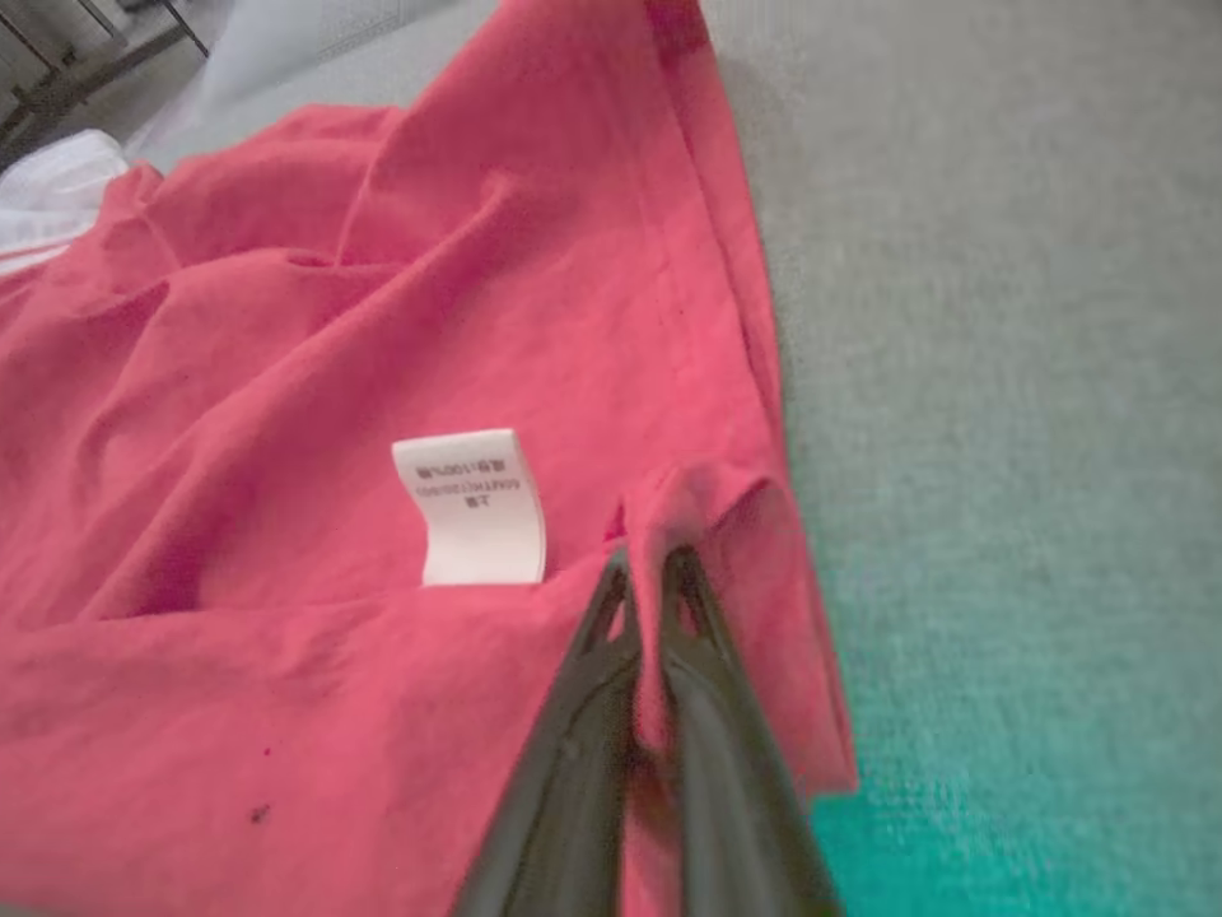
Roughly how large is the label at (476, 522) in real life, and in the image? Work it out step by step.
Physical size ≈ 3.0 cm
Opposite edges: (456, 434), (491, 584)
Size in the image = √((491 - 456)² + (584 - 434)²) = 154 px
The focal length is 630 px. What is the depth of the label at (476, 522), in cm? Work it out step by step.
Depth = focal length · physical size / size in the image = 630 · 3.0 / 154 = 12.3 cm
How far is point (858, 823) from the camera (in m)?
0.10
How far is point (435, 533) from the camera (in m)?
0.13
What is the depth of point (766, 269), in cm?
14.1
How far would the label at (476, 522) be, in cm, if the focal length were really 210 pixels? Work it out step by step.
Depth = focal length · physical size / size in the image = 210 · 3.0 / 154 = 4.1 cm
